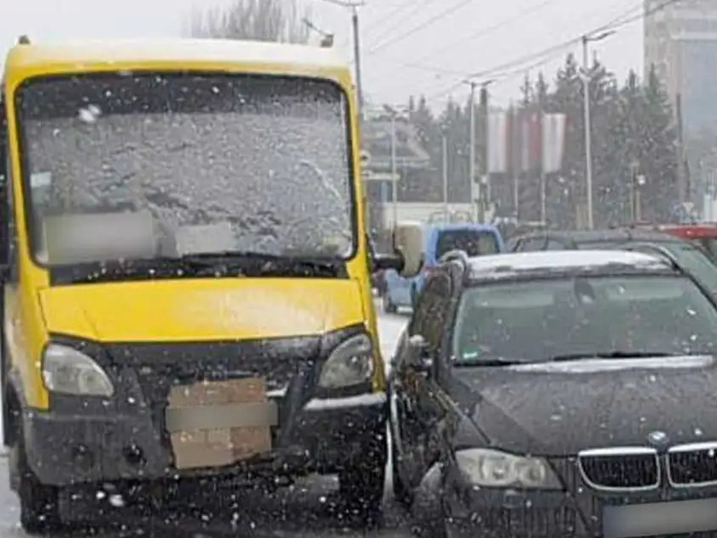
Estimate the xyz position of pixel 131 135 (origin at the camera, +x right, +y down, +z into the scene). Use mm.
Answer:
(-1269, -745, 8852)

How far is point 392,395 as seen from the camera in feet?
30.8

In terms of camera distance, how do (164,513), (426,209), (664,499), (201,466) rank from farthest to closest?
1. (426,209)
2. (164,513)
3. (201,466)
4. (664,499)

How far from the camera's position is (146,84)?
8921 mm

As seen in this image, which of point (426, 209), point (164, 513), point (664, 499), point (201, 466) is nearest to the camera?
point (664, 499)

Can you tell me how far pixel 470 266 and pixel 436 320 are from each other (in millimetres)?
393

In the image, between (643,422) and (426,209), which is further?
(426,209)

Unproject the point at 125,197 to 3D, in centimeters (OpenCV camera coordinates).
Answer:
(-129, -40, 880)

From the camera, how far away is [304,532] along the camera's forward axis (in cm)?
886

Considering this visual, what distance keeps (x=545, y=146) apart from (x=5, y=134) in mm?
52605

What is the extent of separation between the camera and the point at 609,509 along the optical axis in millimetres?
6430

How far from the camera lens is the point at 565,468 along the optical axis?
256 inches

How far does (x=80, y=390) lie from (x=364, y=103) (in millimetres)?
51068

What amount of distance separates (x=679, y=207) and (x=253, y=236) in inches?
2386

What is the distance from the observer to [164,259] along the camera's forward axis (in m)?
8.64

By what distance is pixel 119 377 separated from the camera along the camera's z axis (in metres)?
7.96

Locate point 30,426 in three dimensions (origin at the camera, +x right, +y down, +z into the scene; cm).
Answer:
(-170, 82, 825)

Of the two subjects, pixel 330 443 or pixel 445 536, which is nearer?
pixel 445 536

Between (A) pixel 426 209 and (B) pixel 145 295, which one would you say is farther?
(A) pixel 426 209

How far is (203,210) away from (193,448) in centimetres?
148

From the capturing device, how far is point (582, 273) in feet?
27.7

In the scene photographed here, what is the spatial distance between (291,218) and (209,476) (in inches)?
63.0

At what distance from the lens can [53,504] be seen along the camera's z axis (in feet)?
28.7
